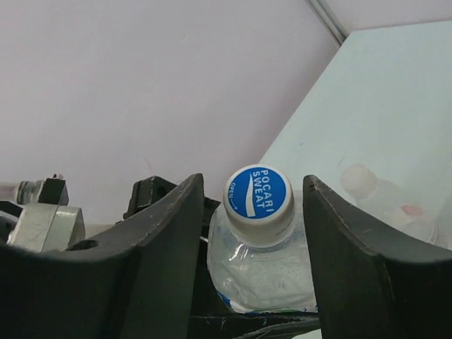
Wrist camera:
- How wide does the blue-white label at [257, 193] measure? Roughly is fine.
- 25 millimetres
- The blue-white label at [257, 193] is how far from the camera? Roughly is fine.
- 154 millimetres
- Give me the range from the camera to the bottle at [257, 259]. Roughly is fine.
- 179 millimetres
